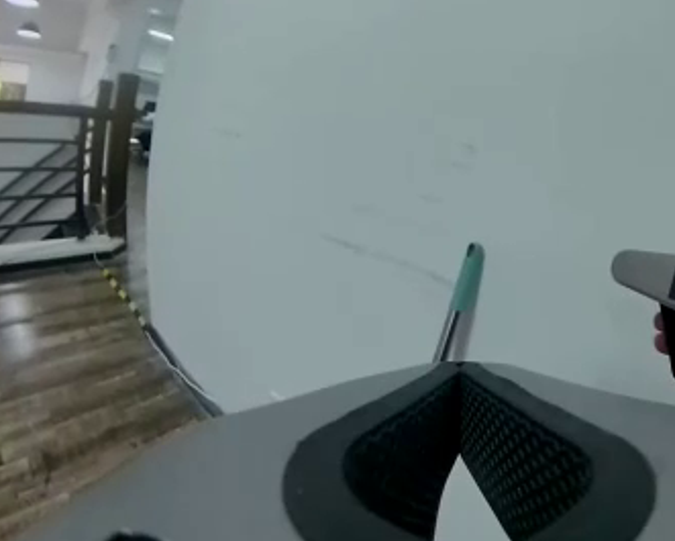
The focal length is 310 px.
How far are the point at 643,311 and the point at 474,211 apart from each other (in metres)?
0.268

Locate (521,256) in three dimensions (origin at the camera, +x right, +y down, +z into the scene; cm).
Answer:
(23.8, -1.3, 35.8)

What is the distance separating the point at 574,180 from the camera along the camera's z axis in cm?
28.8

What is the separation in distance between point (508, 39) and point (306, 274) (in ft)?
1.817

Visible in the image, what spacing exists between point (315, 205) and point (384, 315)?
9.67 inches

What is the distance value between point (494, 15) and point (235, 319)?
918mm

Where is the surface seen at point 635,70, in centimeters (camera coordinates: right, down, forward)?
(33.7, -23.6, 19.8)

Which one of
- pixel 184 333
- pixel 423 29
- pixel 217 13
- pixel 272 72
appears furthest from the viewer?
pixel 184 333

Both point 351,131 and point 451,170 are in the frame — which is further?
point 351,131

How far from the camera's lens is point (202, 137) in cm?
89.9

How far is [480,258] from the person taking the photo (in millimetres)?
394

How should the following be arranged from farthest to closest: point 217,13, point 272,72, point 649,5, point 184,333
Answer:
point 184,333
point 217,13
point 272,72
point 649,5

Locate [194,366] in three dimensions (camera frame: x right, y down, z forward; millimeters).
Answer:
(-560, 372, 1246)

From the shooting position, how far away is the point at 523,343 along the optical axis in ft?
1.247

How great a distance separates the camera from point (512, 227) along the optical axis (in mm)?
357

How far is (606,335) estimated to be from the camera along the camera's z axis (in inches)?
11.71

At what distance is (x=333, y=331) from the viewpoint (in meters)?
0.634

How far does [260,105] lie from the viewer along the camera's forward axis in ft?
2.244

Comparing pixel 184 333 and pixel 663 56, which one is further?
pixel 184 333

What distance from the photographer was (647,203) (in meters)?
0.231

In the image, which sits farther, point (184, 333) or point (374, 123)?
point (184, 333)

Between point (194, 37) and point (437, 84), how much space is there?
99.9cm

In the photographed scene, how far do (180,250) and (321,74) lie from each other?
82.5cm
